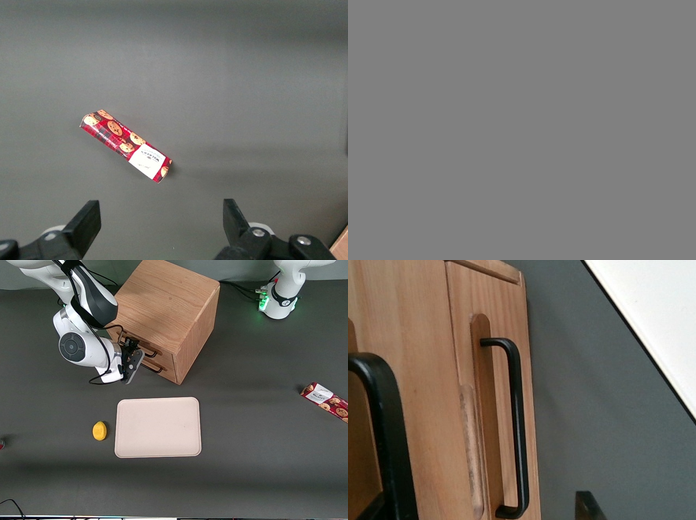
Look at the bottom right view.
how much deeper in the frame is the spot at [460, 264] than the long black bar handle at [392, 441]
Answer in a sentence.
From the viewpoint, the spot at [460, 264] is farther than the long black bar handle at [392, 441] by approximately 12.8 centimeters.

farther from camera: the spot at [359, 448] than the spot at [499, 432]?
no

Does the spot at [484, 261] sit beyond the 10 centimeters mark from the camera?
yes

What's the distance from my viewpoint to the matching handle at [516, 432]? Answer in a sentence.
The camera sees the matching handle at [516, 432] at a depth of 26.8 centimeters.

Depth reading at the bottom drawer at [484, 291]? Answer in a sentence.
In this image, the depth of the bottom drawer at [484, 291] is roughly 27.6 centimeters.

